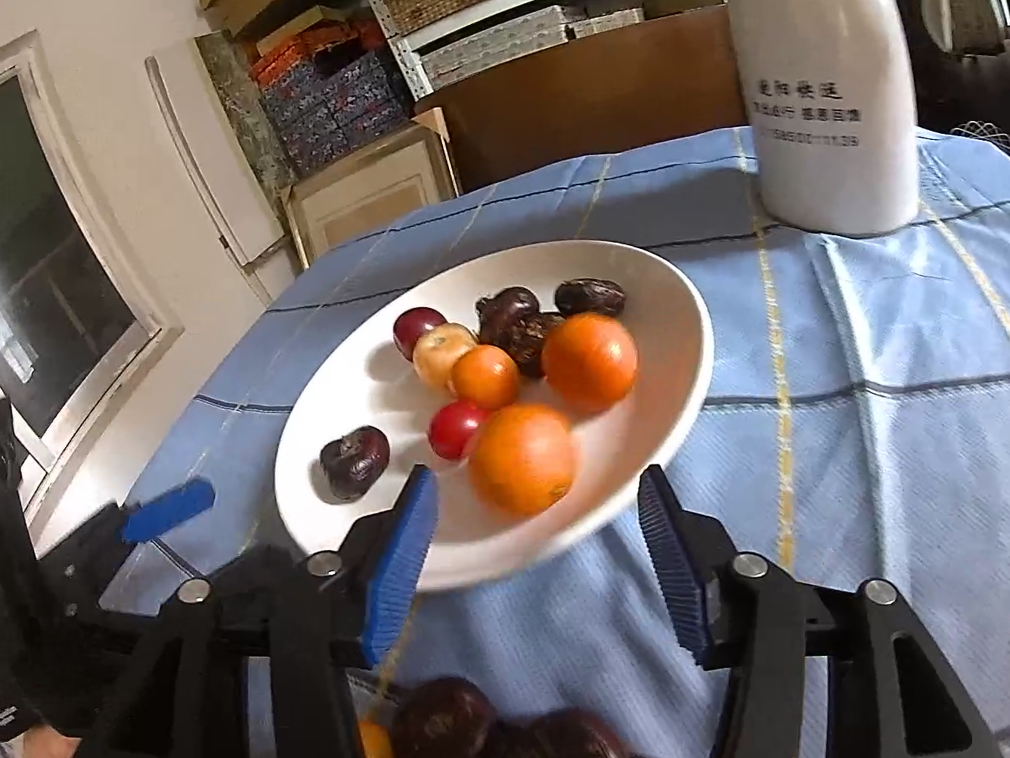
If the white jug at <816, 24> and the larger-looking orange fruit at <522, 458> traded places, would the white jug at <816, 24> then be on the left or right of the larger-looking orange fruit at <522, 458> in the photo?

left

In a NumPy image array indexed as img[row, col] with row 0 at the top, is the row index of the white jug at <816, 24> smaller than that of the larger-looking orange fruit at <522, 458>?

yes

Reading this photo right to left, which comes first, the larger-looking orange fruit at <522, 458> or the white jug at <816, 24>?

the white jug

